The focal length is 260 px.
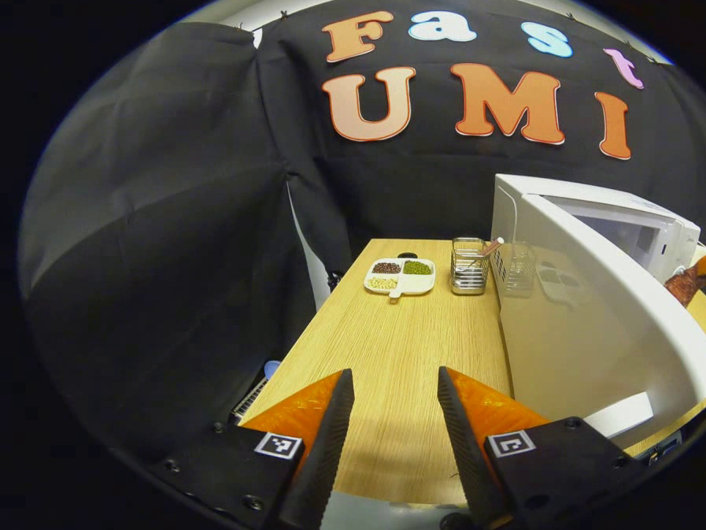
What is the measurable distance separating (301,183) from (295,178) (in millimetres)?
33

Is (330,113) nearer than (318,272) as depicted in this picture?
Yes

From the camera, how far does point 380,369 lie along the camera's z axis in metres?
0.337

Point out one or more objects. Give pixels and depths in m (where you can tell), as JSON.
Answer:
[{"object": "microwave", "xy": [643, 224]}, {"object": "table", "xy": [398, 349], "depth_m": 0.372}, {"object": "food", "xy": [681, 285]}]

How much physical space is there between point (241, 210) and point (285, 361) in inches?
21.51

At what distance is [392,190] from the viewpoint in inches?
32.27

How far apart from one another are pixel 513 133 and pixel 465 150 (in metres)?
0.177

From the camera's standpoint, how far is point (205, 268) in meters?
0.617

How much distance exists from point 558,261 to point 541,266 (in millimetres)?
48

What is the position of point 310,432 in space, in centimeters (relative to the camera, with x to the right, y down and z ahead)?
(-2.0, 7.3, 7.6)

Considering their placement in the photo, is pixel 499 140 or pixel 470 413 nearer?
pixel 470 413

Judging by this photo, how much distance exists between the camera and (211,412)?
0.609 meters

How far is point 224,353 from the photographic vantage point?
694 mm

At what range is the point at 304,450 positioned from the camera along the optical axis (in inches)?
2.54

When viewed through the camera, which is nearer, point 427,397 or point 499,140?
point 427,397

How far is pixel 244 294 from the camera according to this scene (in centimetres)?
76.5

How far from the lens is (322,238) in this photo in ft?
3.324

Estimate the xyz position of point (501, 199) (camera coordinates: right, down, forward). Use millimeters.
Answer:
(294, -152, 425)
